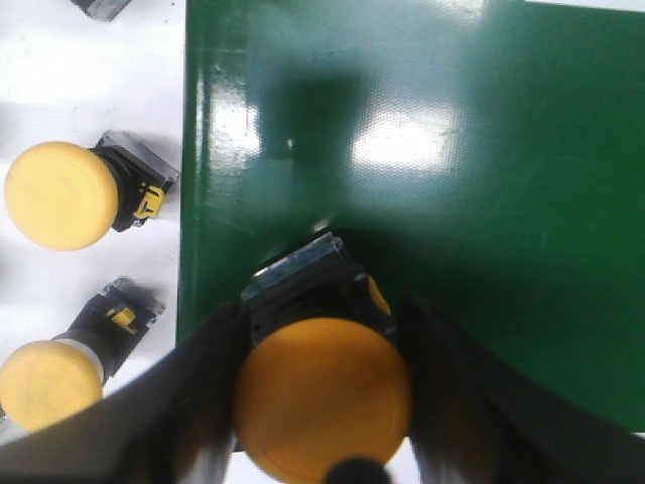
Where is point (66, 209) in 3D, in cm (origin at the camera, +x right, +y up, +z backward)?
(-8.9, 0.4, -17.2)

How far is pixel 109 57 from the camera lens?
234 millimetres

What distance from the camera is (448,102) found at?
16.8 centimetres

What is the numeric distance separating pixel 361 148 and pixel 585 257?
0.09 m

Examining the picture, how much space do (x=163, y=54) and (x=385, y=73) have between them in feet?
0.40

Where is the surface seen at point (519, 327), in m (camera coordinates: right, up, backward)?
(0.072, -0.040, -0.183)

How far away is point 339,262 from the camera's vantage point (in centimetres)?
14.1

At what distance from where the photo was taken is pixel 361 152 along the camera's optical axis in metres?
0.17

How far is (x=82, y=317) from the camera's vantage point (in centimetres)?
22.2

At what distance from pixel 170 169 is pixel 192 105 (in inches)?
2.91

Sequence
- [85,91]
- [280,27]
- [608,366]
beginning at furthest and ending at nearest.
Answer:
[85,91]
[608,366]
[280,27]

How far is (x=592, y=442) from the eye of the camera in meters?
0.07

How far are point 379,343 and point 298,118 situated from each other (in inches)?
3.56

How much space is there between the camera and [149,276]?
25.6 centimetres

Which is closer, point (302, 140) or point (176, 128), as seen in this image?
point (302, 140)

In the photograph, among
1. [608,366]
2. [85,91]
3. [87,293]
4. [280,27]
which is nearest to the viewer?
[280,27]

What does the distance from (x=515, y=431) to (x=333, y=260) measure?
7.8 centimetres

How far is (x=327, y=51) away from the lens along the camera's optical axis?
16.6 cm

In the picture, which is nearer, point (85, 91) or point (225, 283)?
point (225, 283)

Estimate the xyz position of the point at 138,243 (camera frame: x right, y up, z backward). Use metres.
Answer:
(-0.094, -0.012, -0.252)

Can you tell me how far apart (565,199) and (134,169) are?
0.17 m

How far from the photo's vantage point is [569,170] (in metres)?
0.17
